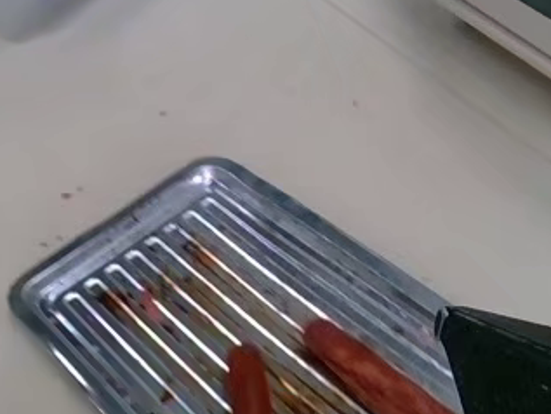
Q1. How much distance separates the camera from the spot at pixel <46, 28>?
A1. Approx. 47.2 centimeters.

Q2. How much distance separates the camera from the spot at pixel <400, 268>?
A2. Approx. 32.5 centimeters.

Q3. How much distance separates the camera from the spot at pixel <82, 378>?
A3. Approx. 28.3 centimeters.

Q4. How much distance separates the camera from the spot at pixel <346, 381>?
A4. Approx. 28.2 centimeters.

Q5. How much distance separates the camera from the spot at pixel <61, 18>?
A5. Approx. 48.1 centimeters.

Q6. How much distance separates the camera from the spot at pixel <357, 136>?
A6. Approx. 39.0 centimeters.

